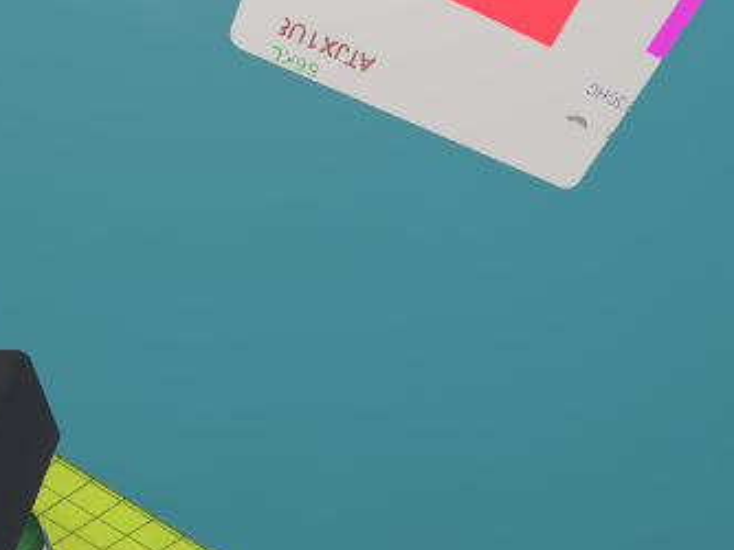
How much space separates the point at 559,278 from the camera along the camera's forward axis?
219 mm

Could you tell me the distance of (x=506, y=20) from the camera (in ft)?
0.587

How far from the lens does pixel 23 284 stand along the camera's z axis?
227 mm

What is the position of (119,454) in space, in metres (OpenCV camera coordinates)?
(-0.074, 0.054, 0.264)

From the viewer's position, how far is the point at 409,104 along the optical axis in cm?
19.1

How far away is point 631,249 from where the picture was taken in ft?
0.700

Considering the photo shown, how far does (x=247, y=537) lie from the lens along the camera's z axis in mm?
287

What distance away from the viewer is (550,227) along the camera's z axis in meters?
0.210

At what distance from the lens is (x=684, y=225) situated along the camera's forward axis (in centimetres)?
20.8

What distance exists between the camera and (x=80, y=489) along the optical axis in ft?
0.894
